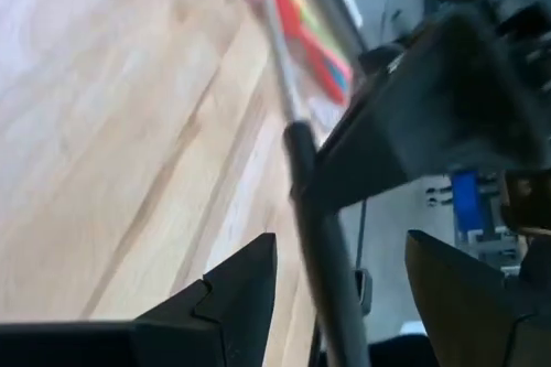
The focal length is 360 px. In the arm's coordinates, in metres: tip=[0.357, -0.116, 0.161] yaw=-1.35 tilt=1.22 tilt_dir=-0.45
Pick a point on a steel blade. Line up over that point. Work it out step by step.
Steel blade: at (278, 45)
Going straight down, the gripper lands at: (56, 290)
Gap right in the picture: about 0.150 m
Gap up in the picture: about 0.310 m
Picture right, in the arm's axes = (cos(yaw), sin(yaw)) = (cos(-1.35), sin(-1.35)) = (0.219, -0.976)
Picture up, in the arm's axes = (-sin(yaw), cos(yaw)) = (0.976, 0.219)
Move = gap right * picture right + gap up * picture up = 0.150 * (0.219, -0.976) + 0.310 * (0.976, 0.219) = (0.335, -0.079) m
New position = tip + move = (0.357, -0.116) + (0.335, -0.079) = (0.692, -0.195) m
Distance to move = sqrt(0.335^2 + (-0.079)^2) = 0.344 m
Lined up already (within 0.02 m)? 0.344 >= 0.02, so no
